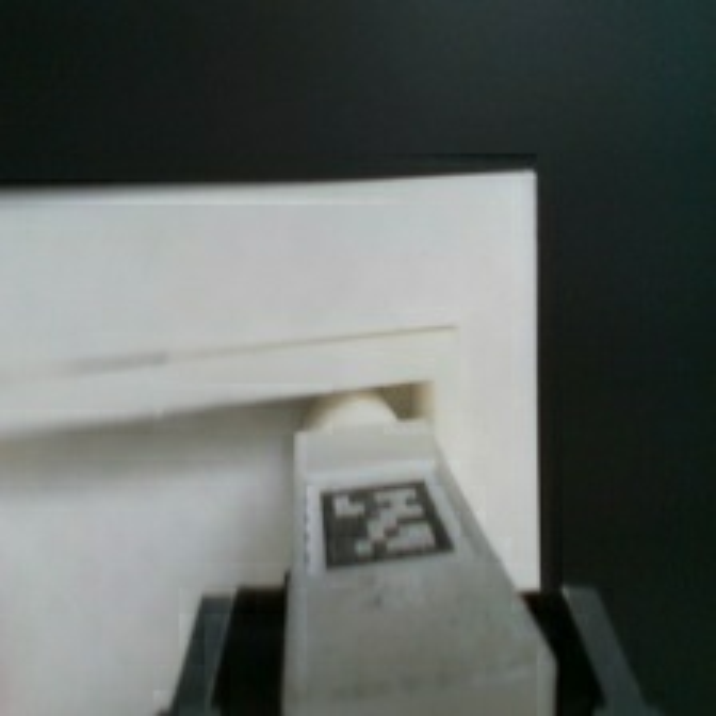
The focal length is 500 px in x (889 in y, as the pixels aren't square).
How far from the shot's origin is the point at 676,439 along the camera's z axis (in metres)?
0.160

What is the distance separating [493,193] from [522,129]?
0.036 metres

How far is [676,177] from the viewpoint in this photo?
154 millimetres

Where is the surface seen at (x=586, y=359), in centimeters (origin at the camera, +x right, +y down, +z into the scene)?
(6.8, 0.1, 15.5)

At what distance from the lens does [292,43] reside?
0.137 metres

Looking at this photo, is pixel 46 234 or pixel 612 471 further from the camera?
pixel 612 471

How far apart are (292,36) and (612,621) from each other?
14.0 centimetres

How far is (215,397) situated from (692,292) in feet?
0.470

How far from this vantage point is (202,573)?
0.142 metres

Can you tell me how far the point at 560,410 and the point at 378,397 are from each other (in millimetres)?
65

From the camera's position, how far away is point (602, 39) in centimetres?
14.8

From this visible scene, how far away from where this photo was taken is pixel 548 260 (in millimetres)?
151

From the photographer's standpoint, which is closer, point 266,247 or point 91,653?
point 266,247

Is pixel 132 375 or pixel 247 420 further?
pixel 247 420

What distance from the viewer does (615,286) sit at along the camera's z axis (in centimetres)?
15.4

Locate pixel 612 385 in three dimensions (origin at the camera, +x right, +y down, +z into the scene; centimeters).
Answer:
(7.7, 0.6, 15.6)

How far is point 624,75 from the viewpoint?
0.491 feet

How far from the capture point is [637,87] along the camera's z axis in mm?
151

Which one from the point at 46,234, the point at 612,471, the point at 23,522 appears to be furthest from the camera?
the point at 612,471

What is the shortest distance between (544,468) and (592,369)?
2.2 centimetres

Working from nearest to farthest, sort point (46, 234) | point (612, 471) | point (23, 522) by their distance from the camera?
point (46, 234)
point (23, 522)
point (612, 471)

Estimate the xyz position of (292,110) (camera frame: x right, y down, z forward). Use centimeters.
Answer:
(-1.9, -3.7, 13.8)

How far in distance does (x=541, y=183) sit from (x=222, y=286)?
9.4 centimetres
